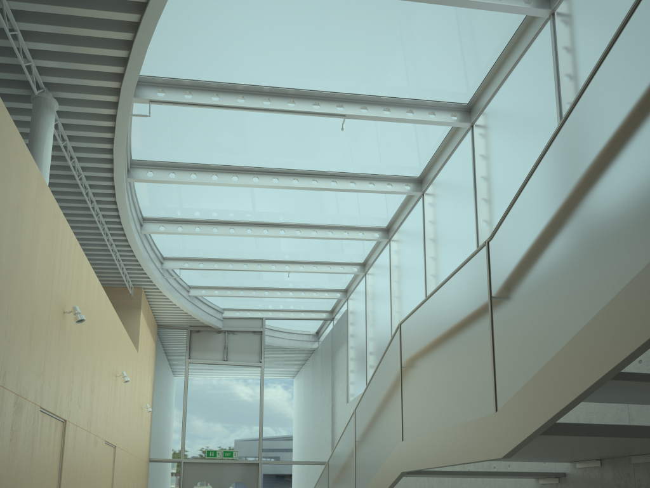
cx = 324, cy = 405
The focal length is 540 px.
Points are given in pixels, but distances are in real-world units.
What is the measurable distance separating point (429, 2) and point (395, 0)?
400 millimetres

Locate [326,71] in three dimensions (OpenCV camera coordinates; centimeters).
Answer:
(2, -381, 615)

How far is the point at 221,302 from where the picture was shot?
14023mm

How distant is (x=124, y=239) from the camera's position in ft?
30.0

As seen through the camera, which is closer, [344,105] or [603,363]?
[603,363]

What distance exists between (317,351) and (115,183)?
27.3 feet

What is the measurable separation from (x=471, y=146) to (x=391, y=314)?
354 cm

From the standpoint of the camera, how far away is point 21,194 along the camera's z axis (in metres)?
4.48

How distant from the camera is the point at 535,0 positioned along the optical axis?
17.3 feet

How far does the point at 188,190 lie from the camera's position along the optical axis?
336 inches

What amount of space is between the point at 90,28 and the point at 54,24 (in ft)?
0.96

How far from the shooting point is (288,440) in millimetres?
14398

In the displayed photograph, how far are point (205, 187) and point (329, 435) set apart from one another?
7.75 metres

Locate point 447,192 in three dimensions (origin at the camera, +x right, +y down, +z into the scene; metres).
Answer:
(1.73, -3.02, 7.65)

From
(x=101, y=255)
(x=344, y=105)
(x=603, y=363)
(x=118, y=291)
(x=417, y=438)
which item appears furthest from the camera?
(x=118, y=291)

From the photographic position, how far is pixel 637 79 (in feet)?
6.55

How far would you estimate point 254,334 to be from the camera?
14747 millimetres

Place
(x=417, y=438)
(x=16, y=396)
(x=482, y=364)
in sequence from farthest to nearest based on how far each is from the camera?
(x=16, y=396) > (x=417, y=438) > (x=482, y=364)

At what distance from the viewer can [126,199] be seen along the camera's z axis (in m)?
7.78

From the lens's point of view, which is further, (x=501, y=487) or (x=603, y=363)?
(x=501, y=487)

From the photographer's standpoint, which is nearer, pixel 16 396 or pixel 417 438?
pixel 417 438

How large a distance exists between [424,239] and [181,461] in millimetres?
8459

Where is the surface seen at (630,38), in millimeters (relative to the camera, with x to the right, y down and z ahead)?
(1156, -1390, 2044)
